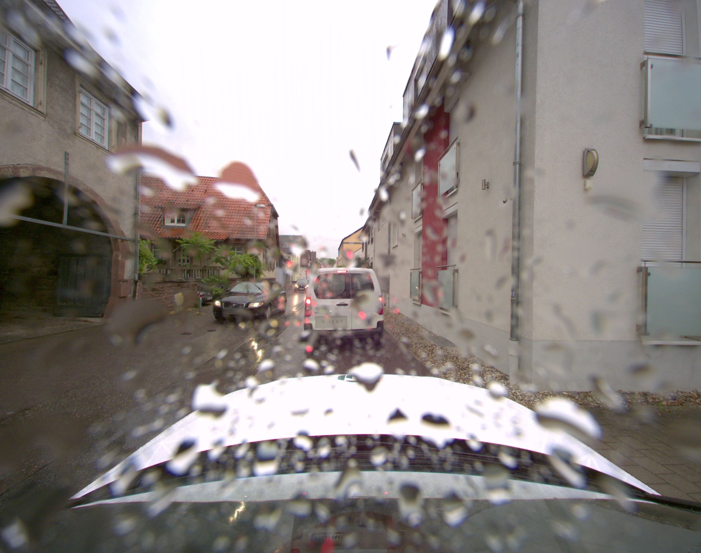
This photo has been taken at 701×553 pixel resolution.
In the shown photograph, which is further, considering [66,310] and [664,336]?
[66,310]

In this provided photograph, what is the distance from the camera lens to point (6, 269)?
8053 millimetres

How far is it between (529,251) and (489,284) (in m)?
1.06

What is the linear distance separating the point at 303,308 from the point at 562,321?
438 cm

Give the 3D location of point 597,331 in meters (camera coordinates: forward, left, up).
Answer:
(3.75, -3.46, -0.80)

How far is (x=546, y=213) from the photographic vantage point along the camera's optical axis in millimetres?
3717

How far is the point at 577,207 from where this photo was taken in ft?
12.2

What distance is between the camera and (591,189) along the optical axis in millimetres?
3734

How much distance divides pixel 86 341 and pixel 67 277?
13.0ft

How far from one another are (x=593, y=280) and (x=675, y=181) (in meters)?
2.08

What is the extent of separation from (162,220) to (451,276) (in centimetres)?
2075

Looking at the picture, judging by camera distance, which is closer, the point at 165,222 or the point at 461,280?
the point at 461,280

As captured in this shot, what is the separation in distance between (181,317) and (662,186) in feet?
41.4

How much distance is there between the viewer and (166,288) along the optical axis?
10.3m

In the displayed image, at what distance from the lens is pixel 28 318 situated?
25.4ft

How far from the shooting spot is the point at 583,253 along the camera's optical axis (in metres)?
3.75

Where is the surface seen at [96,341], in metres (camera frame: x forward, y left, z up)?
(5.80, 5.73, -1.45)

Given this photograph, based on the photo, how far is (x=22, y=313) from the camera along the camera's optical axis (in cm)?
797

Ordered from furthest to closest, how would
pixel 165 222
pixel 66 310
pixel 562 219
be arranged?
pixel 165 222 → pixel 66 310 → pixel 562 219

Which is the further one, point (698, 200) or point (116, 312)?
point (116, 312)

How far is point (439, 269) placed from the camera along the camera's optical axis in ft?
22.8

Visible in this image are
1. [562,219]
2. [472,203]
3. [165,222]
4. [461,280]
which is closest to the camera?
[562,219]

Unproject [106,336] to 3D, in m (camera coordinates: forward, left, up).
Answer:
(6.35, 6.02, -1.46)
